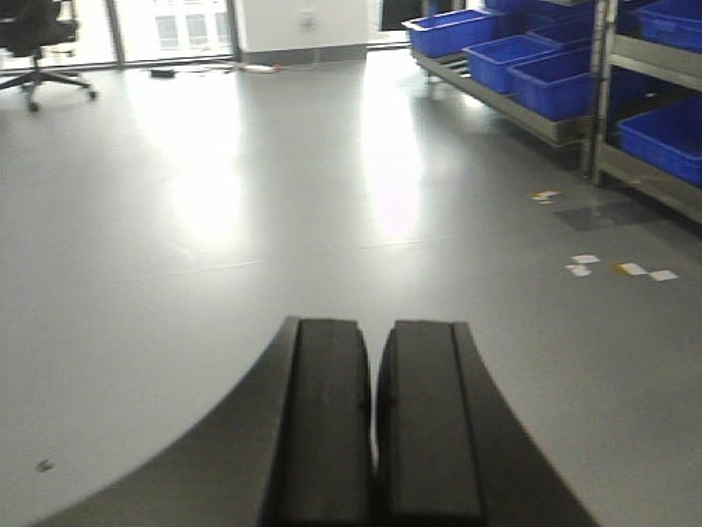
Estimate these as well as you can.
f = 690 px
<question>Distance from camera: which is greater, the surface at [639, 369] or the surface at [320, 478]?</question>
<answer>the surface at [639, 369]</answer>
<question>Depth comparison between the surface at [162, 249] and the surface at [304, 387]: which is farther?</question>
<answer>the surface at [162, 249]</answer>
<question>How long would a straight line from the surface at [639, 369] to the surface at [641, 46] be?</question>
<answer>1.05 m</answer>
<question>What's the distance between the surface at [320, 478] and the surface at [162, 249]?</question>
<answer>2.33 m</answer>
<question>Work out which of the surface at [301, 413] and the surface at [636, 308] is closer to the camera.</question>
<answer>the surface at [301, 413]</answer>
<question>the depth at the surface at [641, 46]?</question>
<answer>2.12 m</answer>
